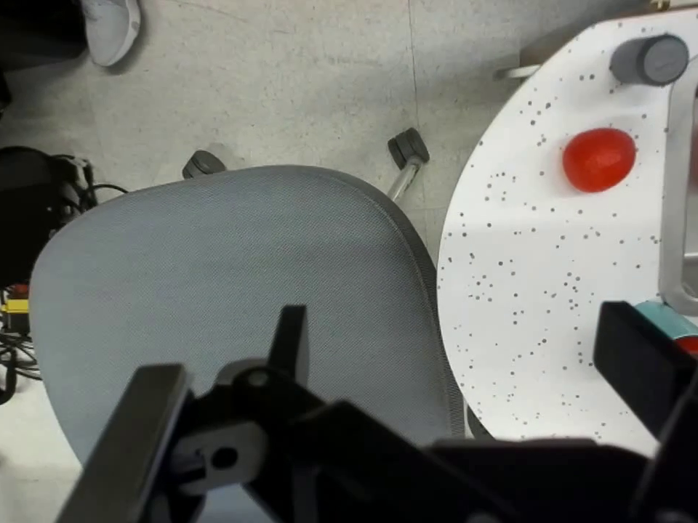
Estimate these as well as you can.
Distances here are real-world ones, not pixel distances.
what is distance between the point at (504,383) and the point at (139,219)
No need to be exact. 39 centimeters
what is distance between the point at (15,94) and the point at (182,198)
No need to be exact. 70 centimeters
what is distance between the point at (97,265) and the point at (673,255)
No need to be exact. 54 centimeters
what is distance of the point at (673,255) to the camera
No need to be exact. Its depth is about 37 centimeters.
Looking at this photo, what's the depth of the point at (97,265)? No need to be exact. It's about 58 centimeters away.
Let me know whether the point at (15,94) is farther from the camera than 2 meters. no
